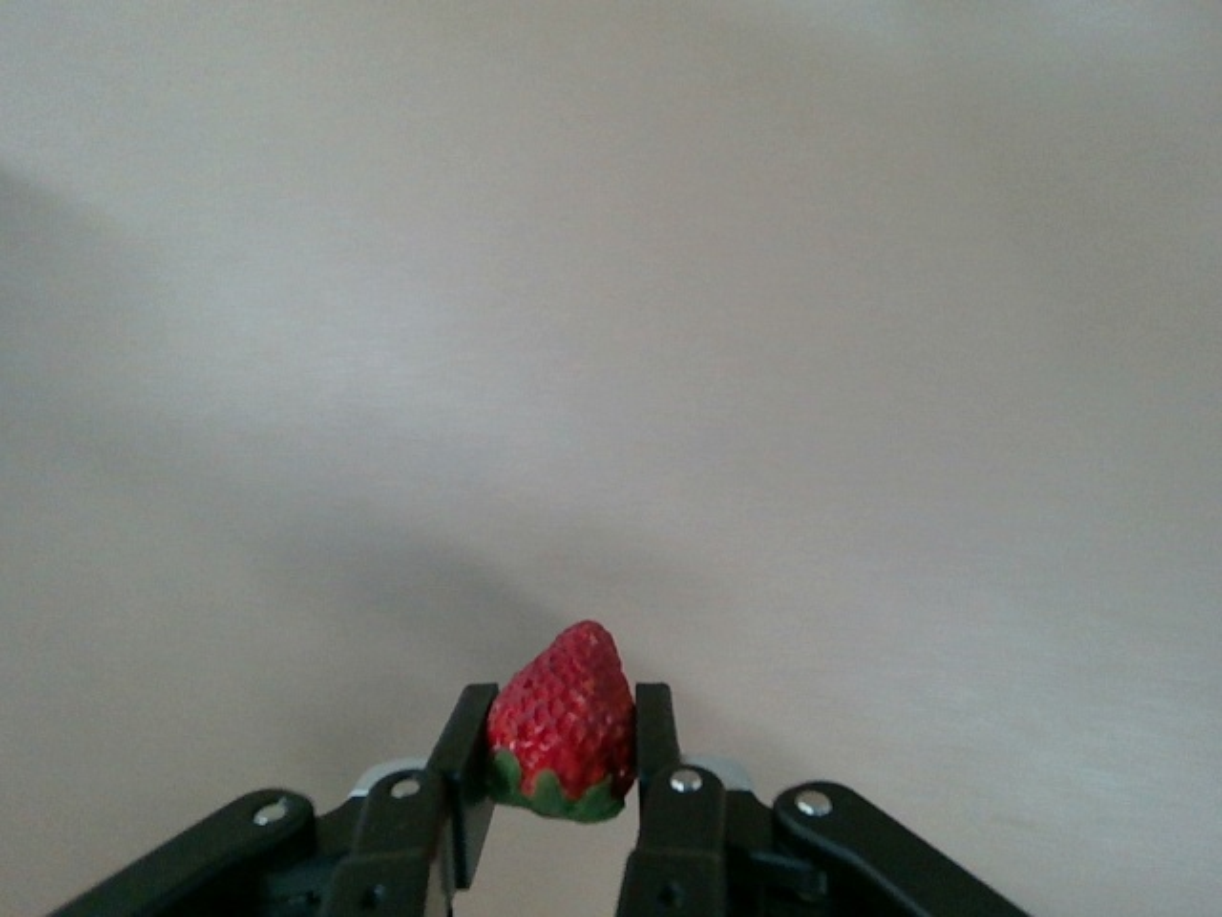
Tell me if the strawberry located at (562, 723) would slide into a 1.4 cm opening without touching the sides.
No.
